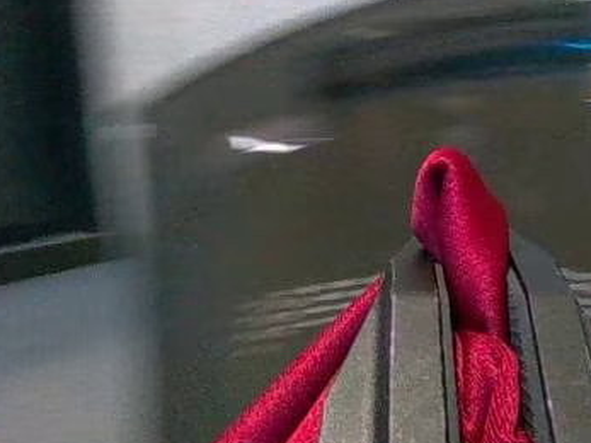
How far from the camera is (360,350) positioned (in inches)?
3.24

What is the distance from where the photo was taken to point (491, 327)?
85mm

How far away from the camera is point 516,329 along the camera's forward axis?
0.083 meters

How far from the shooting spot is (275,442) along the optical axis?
0.281 ft

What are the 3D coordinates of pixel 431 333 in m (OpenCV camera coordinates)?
(0.016, 0.013, 0.082)

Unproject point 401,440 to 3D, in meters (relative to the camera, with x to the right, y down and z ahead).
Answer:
(0.011, 0.022, 0.070)

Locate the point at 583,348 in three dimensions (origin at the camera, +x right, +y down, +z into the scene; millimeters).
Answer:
(33, 15, 77)

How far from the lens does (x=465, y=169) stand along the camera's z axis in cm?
9.4

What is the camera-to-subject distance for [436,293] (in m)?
0.088

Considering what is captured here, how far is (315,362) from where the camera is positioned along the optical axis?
91 millimetres

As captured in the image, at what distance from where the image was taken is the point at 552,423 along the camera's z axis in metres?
0.070

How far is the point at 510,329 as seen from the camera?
0.277ft
